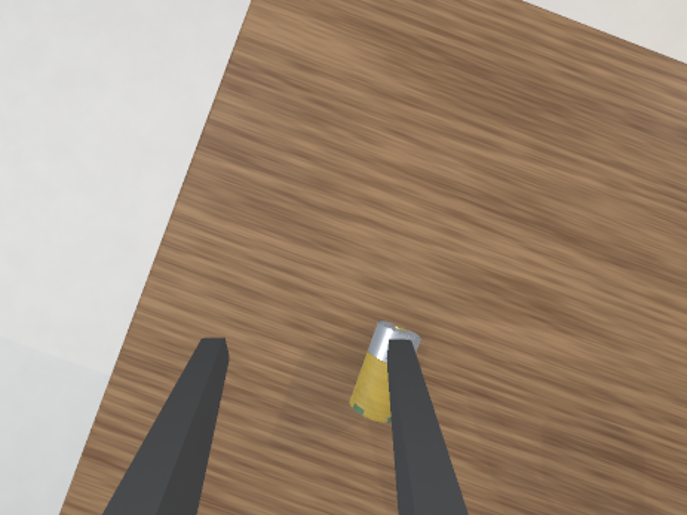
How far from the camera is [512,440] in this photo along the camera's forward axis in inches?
10.61

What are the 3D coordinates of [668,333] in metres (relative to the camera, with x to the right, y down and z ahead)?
(0.201, 0.046, 0.270)

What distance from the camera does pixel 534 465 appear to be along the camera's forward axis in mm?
271

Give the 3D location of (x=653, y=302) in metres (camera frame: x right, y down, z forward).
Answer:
(0.192, 0.027, 0.268)

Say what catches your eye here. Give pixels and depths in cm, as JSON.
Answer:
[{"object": "battery", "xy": [374, 373], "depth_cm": 23.9}]

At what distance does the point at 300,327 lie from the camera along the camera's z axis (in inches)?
10.21

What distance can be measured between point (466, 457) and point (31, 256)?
0.92 m

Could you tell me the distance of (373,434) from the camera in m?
0.27

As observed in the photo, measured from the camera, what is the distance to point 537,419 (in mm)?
269

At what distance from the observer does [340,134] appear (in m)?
0.25

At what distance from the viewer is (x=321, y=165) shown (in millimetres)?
254

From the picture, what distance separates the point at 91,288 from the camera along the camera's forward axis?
0.86 metres
